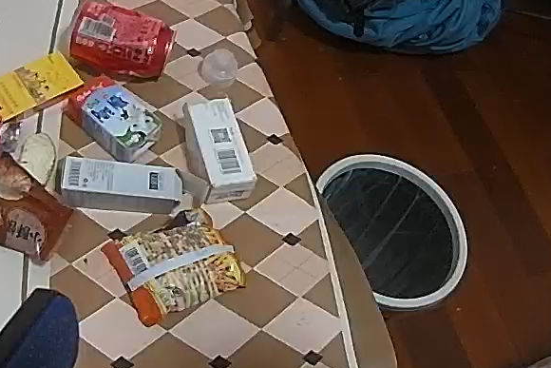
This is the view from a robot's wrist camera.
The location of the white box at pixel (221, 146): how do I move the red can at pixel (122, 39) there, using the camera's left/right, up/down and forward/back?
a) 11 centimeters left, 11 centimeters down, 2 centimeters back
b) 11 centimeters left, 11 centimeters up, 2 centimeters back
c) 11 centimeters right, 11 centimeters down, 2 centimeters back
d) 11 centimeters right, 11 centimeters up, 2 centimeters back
c) 11 centimeters right, 11 centimeters down, 2 centimeters back
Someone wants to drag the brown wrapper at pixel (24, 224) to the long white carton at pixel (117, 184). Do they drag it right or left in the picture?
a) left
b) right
b) right
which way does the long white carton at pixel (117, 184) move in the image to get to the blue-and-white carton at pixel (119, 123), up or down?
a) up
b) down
a) up
